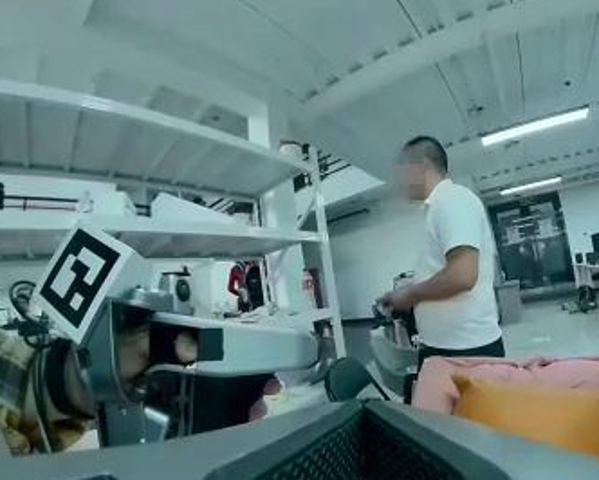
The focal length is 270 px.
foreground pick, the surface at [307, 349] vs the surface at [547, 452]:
The surface at [547, 452].
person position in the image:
[453, 273]
